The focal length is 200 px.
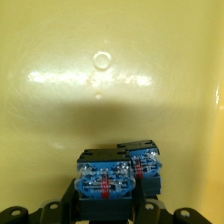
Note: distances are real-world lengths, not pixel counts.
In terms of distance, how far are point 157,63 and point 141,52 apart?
0.056 ft

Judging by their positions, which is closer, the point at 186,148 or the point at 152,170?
the point at 152,170

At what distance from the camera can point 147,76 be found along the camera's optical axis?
17.8 centimetres

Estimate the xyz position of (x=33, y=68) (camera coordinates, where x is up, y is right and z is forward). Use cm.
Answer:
(3.7, -6.5, 17.3)

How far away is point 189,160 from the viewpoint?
0.18m

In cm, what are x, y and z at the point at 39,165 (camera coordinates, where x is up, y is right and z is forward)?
(-4.7, -6.4, 17.8)

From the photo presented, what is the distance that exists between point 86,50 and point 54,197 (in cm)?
13.2

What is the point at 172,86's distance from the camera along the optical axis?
180mm

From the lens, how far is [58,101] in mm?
176

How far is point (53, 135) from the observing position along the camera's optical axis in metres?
0.18

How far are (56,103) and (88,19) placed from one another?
0.08 metres

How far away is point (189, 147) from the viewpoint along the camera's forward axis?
184 mm

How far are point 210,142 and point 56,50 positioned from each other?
0.527 feet

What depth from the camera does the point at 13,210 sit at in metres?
0.11

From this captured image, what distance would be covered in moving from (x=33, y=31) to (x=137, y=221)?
161 millimetres

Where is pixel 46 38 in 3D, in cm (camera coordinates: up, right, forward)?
(6.2, -5.4, 17.2)

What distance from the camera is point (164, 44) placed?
177mm

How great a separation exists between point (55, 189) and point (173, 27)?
177mm

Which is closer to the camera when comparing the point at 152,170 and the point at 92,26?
the point at 152,170

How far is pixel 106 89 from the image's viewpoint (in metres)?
0.18

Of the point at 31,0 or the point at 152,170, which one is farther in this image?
the point at 31,0
